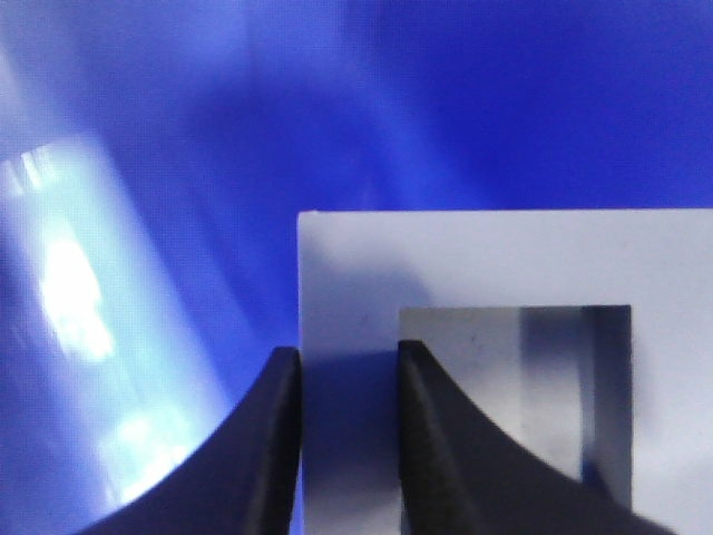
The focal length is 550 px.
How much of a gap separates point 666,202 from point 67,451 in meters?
0.275

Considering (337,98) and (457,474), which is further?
(337,98)

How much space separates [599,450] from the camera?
0.406 feet

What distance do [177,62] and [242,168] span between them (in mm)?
67

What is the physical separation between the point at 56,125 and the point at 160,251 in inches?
3.21

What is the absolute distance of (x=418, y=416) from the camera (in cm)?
9.6

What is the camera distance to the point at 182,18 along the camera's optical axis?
10.49 inches

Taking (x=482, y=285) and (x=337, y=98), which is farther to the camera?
(x=337, y=98)

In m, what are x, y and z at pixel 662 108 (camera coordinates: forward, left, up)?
(0.209, -0.121, 0.051)

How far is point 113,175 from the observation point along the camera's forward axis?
12.17 inches

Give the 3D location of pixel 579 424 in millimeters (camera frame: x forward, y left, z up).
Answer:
(128, -55, -42)

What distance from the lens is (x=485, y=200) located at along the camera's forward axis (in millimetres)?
315

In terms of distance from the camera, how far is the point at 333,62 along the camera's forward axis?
0.345 metres

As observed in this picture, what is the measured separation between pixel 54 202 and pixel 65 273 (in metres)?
0.043

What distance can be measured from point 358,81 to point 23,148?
7.70 inches

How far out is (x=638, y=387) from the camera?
0.371ft

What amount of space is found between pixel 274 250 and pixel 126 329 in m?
0.085

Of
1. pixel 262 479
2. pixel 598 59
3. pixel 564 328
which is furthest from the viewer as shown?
pixel 598 59

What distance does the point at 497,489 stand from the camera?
6.8cm

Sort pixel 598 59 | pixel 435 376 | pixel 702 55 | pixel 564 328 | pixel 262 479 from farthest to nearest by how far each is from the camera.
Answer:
pixel 598 59 > pixel 702 55 > pixel 564 328 > pixel 435 376 > pixel 262 479

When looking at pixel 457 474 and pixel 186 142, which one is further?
pixel 186 142

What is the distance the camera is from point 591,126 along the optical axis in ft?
0.770

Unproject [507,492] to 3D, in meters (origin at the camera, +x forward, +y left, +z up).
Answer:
(0.067, -0.020, -0.031)
